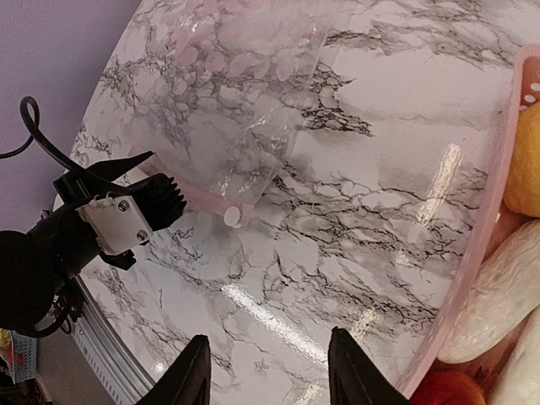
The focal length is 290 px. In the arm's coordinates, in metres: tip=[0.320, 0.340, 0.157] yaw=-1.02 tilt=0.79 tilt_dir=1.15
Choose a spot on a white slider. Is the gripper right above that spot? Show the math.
White slider: pixel (232, 216)
Where the gripper would land: (355, 290)
Error right in the image ≈ -0.120 m
Error up in the image ≈ 0.069 m
Image right, in the arm's axes = (cos(yaw), sin(yaw)) = (cos(-1.02), sin(-1.02)) = (0.523, -0.852)
Image up, in the arm's axes = (-sin(yaw), cos(yaw)) = (0.852, 0.523)
Move = error right × image right + error up × image up = -0.120 × (0.523, -0.852) + 0.069 × (0.852, 0.523) = (-0.004, 0.138) m
Target = tip + move = (0.320, 0.340) + (-0.004, 0.138) = (0.316, 0.478) m
Distance to move = √((-0.004)² + 0.138²) = 0.138 m
Lined up (within 0.02 m)? 0.138 ≥ 0.02, so no
